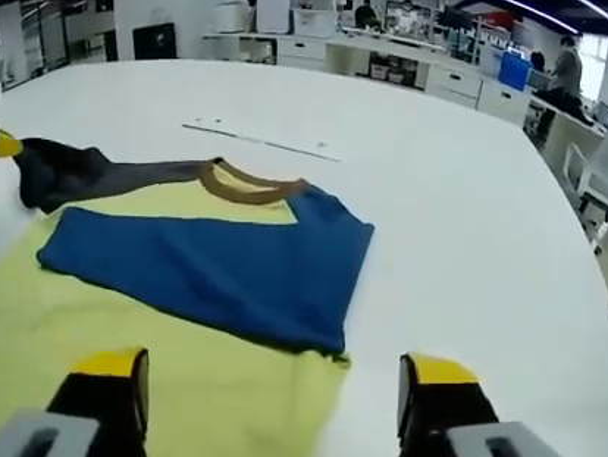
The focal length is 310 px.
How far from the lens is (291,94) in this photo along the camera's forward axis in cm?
70.1

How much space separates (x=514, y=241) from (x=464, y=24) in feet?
19.838

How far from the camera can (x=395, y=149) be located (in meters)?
0.501

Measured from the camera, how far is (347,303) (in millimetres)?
240

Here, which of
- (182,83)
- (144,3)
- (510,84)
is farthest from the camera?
(144,3)

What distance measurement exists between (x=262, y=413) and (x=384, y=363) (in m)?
0.094

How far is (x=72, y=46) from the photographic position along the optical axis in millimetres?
3767

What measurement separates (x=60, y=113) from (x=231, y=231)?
0.694 m

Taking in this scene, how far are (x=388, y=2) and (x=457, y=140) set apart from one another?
5.866 m

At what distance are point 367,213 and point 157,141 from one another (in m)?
0.353

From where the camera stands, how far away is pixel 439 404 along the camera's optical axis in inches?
2.87

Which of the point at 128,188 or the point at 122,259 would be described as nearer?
the point at 122,259

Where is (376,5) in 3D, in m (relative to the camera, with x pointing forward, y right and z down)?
(4.787, 1.569, -4.292)

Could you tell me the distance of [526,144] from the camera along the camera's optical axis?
0.657 meters

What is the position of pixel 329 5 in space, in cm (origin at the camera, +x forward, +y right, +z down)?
(337.5, 44.0, -297.9)

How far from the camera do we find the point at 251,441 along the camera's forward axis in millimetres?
155

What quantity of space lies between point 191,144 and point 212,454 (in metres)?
0.430

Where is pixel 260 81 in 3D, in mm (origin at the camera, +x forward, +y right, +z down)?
(798, -115, -414)

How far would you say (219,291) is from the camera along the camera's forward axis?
23.6 cm

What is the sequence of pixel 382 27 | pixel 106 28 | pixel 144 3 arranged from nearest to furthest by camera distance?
pixel 144 3
pixel 106 28
pixel 382 27

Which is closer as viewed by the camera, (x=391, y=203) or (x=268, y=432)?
(x=268, y=432)

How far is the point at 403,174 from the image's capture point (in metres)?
0.435

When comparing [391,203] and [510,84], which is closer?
[391,203]
